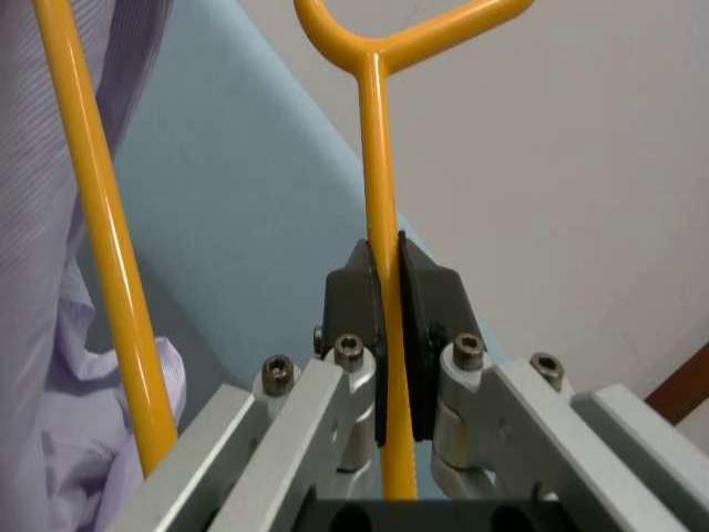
The z-distance from the camera to the spot at (657, 58) is 23.8 inches.
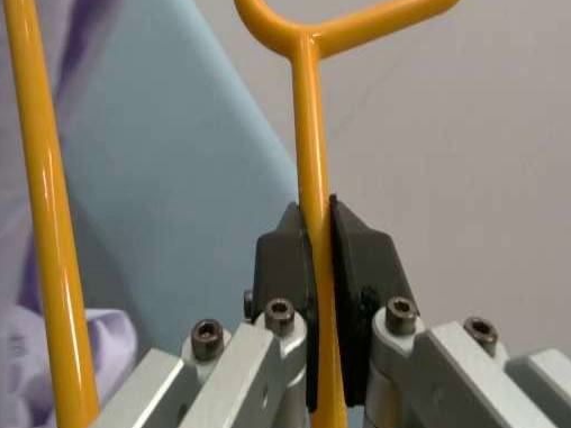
The z-distance from the camera to the spot at (472, 170) is 27.7 inches.
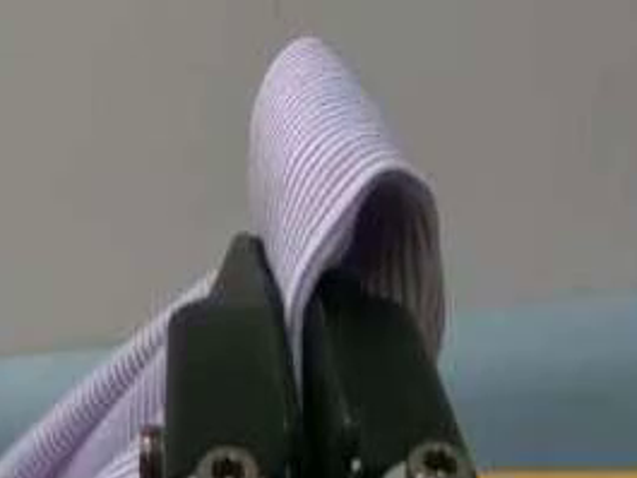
The z-distance from the camera to the spot at (628, 275) is 31.3 inches.
